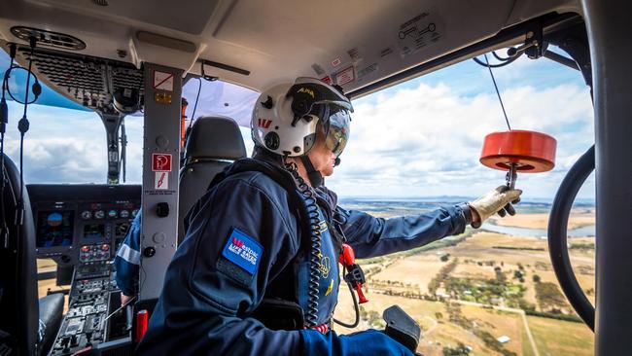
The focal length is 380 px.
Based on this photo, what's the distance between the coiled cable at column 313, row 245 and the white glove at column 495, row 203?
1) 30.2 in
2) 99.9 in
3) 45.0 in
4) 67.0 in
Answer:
1) 30.2 in
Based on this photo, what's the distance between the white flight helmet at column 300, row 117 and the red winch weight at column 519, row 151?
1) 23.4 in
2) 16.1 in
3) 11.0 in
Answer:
1) 23.4 in
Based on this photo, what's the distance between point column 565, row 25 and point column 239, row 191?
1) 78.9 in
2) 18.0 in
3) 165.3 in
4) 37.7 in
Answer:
4) 37.7 in
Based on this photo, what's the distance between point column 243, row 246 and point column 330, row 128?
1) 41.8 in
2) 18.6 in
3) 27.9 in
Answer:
2) 18.6 in
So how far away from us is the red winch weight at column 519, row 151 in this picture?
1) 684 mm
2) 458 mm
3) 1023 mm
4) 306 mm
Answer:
3) 1023 mm
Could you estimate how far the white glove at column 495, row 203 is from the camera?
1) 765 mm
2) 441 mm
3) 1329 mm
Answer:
3) 1329 mm
